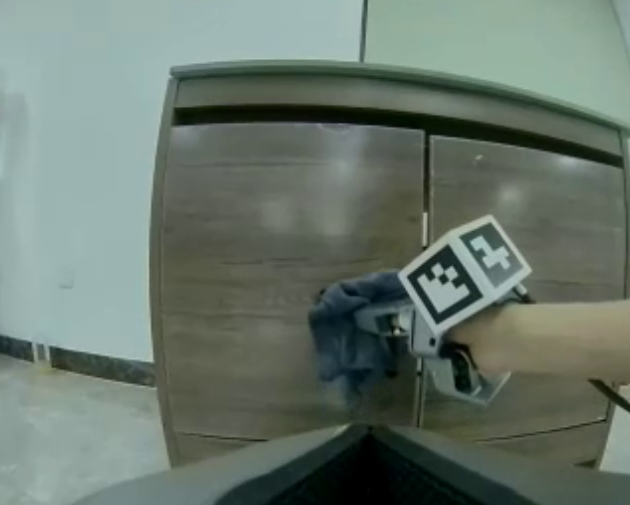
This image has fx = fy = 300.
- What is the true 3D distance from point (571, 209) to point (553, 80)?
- Roughly 121.7 cm in a straight line.
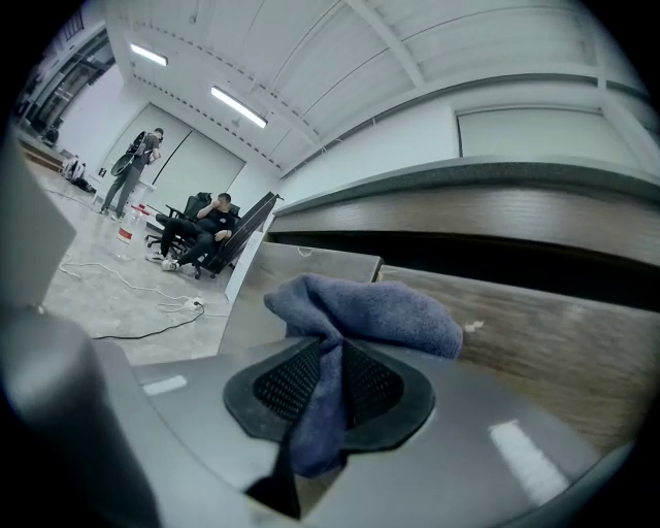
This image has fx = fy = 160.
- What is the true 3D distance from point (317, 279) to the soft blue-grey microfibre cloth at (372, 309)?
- Roughly 4.5 cm in a straight line.
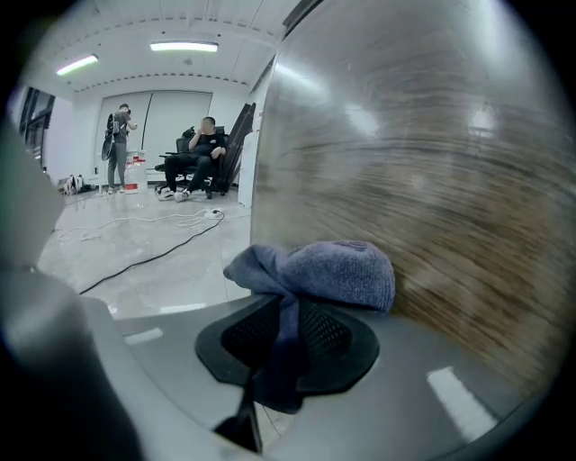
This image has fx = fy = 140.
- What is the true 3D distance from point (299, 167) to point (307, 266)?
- Roughly 8.6 cm in a straight line.
